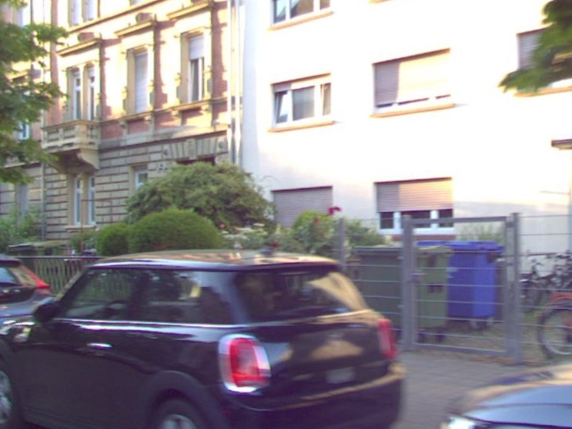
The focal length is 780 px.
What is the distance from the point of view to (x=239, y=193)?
1885 cm

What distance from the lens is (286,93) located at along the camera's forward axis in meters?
21.5

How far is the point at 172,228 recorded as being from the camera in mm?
13824

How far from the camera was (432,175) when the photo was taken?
58.3 feet

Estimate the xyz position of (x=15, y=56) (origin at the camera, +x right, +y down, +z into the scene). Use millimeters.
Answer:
(-4654, -2662, 13913)

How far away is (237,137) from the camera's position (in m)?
22.8

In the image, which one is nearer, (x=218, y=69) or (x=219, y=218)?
(x=219, y=218)

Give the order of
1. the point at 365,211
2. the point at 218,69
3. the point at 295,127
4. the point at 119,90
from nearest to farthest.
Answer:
1. the point at 365,211
2. the point at 295,127
3. the point at 218,69
4. the point at 119,90

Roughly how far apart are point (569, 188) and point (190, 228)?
7586 millimetres

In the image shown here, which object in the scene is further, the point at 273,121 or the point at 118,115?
the point at 118,115

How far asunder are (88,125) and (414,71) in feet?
44.4

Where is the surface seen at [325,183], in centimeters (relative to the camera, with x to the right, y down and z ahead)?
(106, -78, 2019)

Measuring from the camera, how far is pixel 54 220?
30093 mm

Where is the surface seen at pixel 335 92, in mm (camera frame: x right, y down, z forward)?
(1281, -3053, 19980)

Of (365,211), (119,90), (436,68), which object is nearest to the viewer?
(436,68)

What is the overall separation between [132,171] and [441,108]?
12.7 meters

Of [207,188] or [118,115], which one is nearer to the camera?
[207,188]

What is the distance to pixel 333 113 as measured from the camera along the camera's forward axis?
20.0 meters

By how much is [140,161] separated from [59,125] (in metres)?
5.62

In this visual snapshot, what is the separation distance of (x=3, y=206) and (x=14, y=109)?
2089 cm

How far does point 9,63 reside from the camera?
49.3 feet

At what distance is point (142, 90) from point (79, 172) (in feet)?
14.4

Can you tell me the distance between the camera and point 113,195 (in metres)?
27.4
